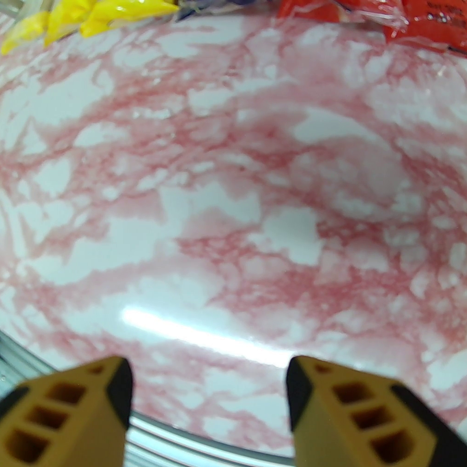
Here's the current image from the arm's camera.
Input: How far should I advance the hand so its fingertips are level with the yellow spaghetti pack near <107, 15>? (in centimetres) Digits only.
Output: 17.1
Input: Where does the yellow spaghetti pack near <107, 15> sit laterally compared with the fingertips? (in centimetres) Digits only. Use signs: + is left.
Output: +7.7
